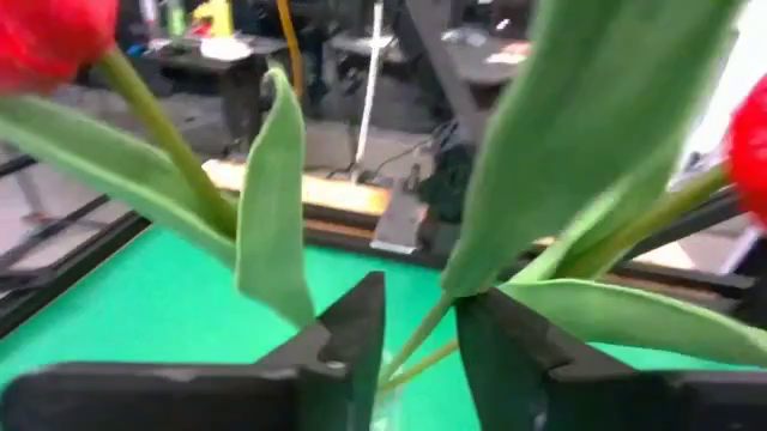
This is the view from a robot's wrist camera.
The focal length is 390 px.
In the camera image, if the gripper moves a little to the left, is it moving away from or toward the green leaf seen at <97, 153>?
=> toward
If you're looking at the green leaf seen at <97, 153> in the image and want to look at the broad leaf seen at <614, 315> next, which way do you shift your gaze, left or right?
=> right
Which of the broad leaf seen at <614, 315> or the green leaf seen at <97, 153> leaves more empty space between itself and the top of the image?
=> the broad leaf
I want to add a text label beside the broad leaf seen at <614, 315> on its side facing the gripper. Should it go to the right or left of the broad leaf seen at <614, 315>?
=> left
